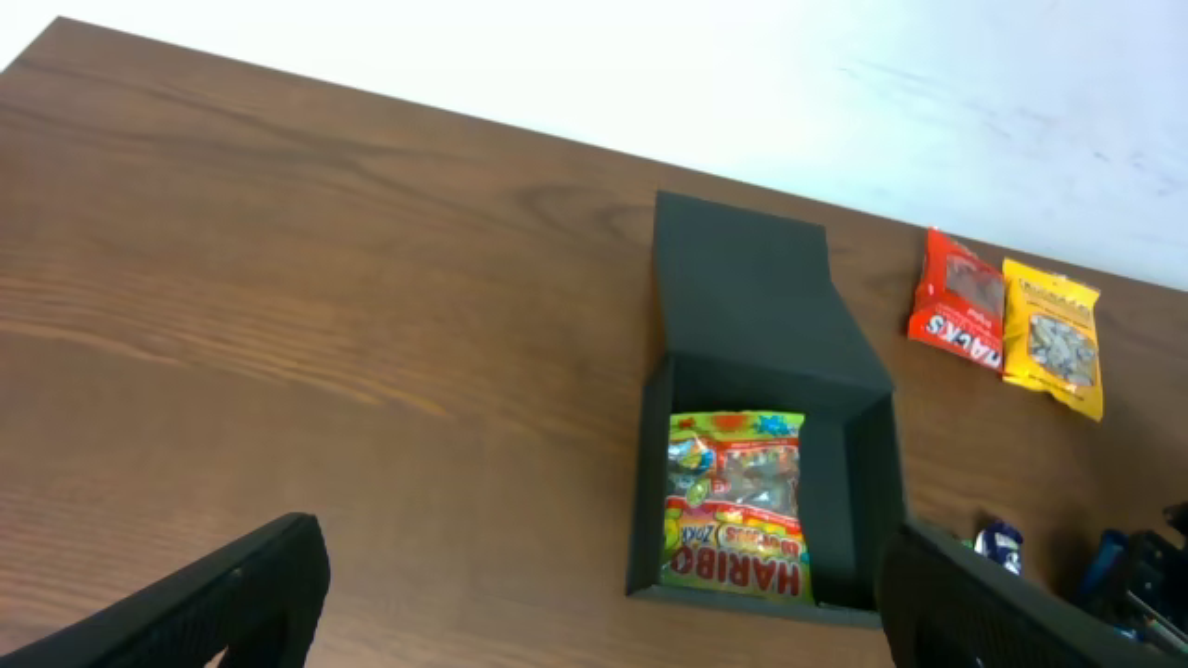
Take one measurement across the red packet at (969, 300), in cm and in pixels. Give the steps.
True size ≈ 9.3 cm
Edges: (918, 289), (1003, 308)
Apparent size = √((1003 - 918)² + (308 - 289)²) = 87 px
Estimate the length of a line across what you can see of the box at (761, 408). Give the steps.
True size ≈ 21.2 cm
Edges: (643, 400), (893, 419)
Apparent size = √((893 - 643)² + (419 - 400)²) = 251 px
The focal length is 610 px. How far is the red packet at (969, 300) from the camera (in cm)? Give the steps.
Depth = focal length · true size / apparent size = 610 · 9.3 / 87 = 65.2 cm
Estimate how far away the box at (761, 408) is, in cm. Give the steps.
Depth = focal length · true size / apparent size = 610 · 21.2 / 251 = 51.5 cm
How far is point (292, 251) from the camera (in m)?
0.554
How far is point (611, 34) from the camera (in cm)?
59.1
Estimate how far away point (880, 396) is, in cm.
51.1
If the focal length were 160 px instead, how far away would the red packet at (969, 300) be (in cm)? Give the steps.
Depth = focal length · true size / apparent size = 160 · 9.3 / 87 = 17.1 cm
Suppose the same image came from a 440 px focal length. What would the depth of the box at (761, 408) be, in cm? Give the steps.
Depth = focal length · true size / apparent size = 440 · 21.2 / 251 = 37.2 cm
